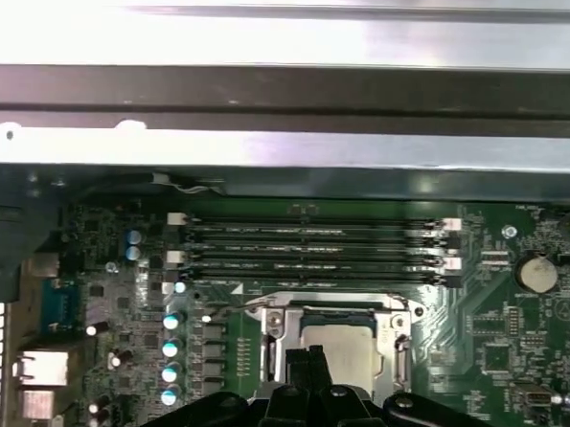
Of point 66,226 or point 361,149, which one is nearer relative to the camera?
point 361,149

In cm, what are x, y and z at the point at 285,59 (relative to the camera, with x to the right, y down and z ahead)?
(0.1, -10.1, 25.1)

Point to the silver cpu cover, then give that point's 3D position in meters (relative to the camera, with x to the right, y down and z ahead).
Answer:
(269, 321), at (-0.008, 0.059, 0.208)

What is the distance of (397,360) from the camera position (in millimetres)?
208

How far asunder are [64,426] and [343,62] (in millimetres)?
270

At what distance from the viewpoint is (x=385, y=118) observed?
7.0cm

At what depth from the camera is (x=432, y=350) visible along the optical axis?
21.4 centimetres

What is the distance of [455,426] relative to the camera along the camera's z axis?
97mm

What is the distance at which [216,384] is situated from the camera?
0.684ft

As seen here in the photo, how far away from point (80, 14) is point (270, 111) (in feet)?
0.815

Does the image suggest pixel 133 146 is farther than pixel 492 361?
No

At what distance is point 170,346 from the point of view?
205 millimetres

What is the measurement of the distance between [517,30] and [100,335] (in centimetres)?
32.5

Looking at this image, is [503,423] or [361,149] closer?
[361,149]

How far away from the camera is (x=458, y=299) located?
8.48 inches

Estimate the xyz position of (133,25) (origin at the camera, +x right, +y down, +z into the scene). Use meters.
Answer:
(-0.100, -0.124, 0.250)

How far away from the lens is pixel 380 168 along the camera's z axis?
0.231 feet

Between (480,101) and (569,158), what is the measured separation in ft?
0.064
